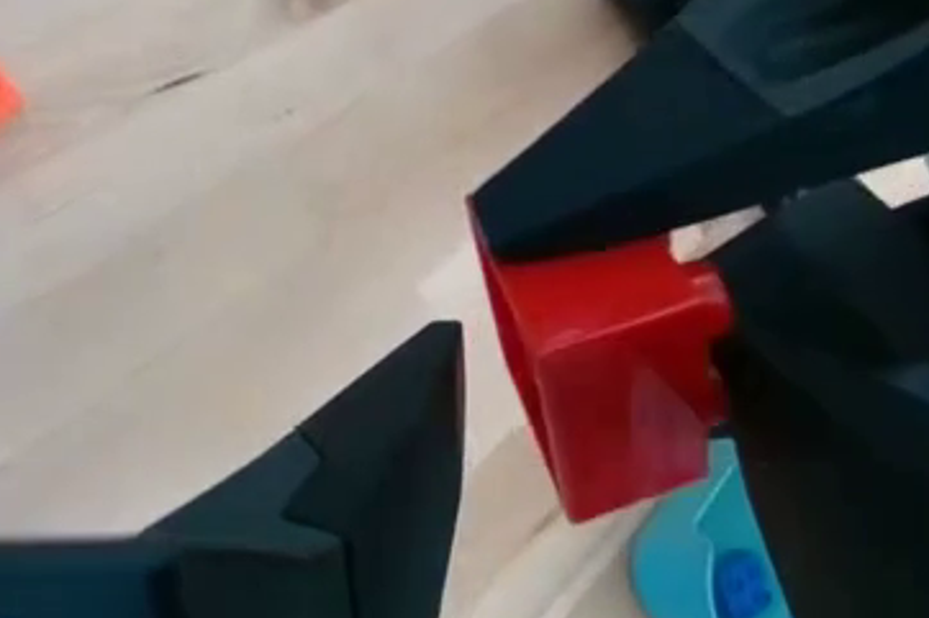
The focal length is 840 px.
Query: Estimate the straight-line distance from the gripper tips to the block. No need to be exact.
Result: 1 cm
